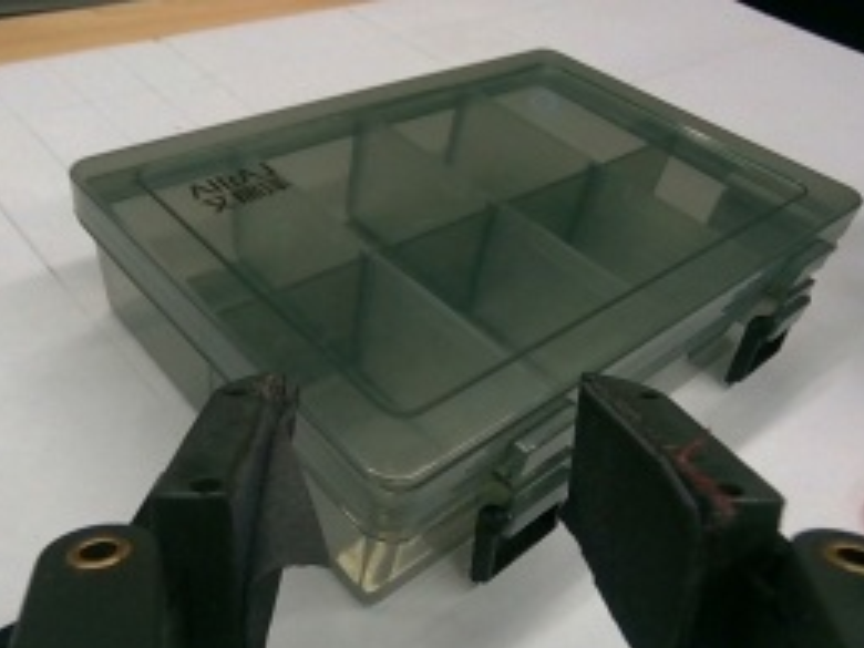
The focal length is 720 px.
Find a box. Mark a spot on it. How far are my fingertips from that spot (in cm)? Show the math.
Where the fingertips would meet: pixel (424, 447), depth ~ 11.4 cm
Box: pixel (456, 230), depth ~ 20.7 cm
Ahead = object depth - fingertip depth = 20.7 - 11.4 = 9.3 cm
Right of the fingertips ~ 1.7 cm
Down from the fingertips ~ -5.6 cm
Straight-line distance = sqrt(ahead**2 + right**2 + down**2) = sqrt(9.3**2 + 1.7**2 + (-5.6)**2) = 11.0 cm
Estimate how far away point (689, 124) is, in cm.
25.1
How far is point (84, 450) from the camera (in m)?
0.184
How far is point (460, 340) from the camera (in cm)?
16.5
